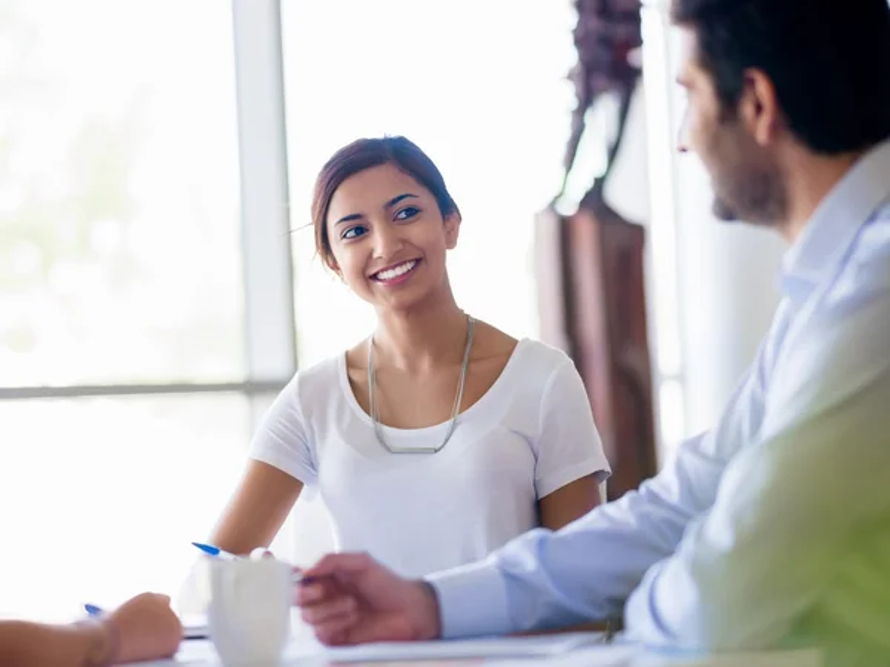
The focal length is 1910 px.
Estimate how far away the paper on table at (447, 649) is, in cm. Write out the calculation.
Opposite edges: (324, 656), (603, 642)
Physical span: about 23.3 cm
Span in pixels = sqrt((603 - 324)^2 + (656 - 642)^2) = 279 px
Distance from the camera = focal length * physical span / span in pixels = 1910 * 23.3 / 279 = 159.5 cm
